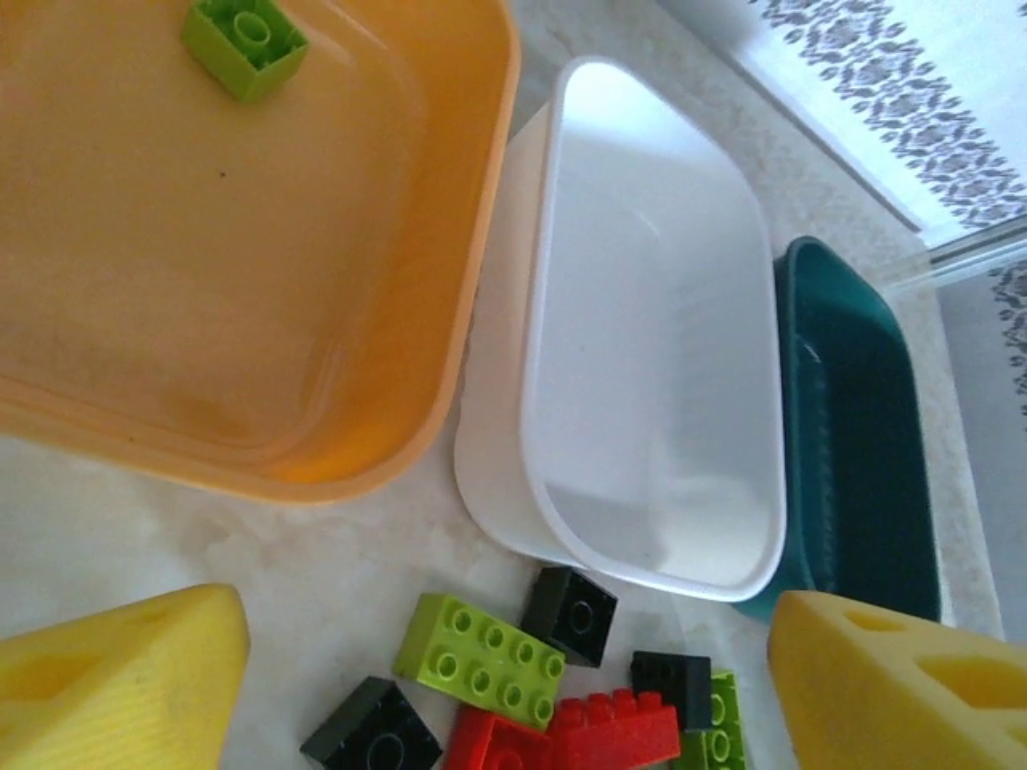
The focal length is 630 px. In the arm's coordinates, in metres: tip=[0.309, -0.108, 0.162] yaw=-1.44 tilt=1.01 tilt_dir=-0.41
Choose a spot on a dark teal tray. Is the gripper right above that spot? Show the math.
Dark teal tray: pixel (860, 530)
Spot straight below the gripper: (219, 619)
Offset right in the image ~ 0.398 m
Offset up in the image ~ 0.060 m
Image right, in the arm's axes = (cos(yaw), sin(yaw)) = (cos(-1.44), sin(-1.44)) = (0.130, -0.991)
Image up, in the arm's axes = (-sin(yaw), cos(yaw)) = (0.991, 0.130)
Move = offset right * image right + offset up * image up = 0.398 * (0.130, -0.991) + 0.060 * (0.991, 0.130) = (0.111, -0.387) m
Target = tip + move = (0.309, -0.108) + (0.111, -0.387) = (0.420, -0.495) m
Distance to move = sqrt(0.111**2 + (-0.387)**2) = 0.403 m
Lined up (within 0.02 m)? 0.403 >= 0.02, so no
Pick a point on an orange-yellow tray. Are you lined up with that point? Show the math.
Orange-yellow tray: pixel (236, 281)
Spot straight below the gripper: (219, 619)
Offset right in the image ~ -0.013 m (measured parallel to the ground, though from here the point appears right of the landing spot)
Offset up in the image ~ 0.116 m
Image right, in the arm's axes = (cos(yaw), sin(yaw)) = (cos(-1.44), sin(-1.44)) = (0.130, -0.991)
Image up, in the arm's axes = (-sin(yaw), cos(yaw)) = (0.991, 0.130)
Move = offset right * image right + offset up * image up = -0.013 * (0.130, -0.991) + 0.116 * (0.991, 0.130) = (0.113, 0.028) m
Target = tip + move = (0.309, -0.108) + (0.113, 0.028) = (0.422, -0.080) m
Distance to move = sqrt(0.113**2 + 0.028**2) = 0.116 m
Lined up (within 0.02 m)? 0.116 >= 0.02, so no
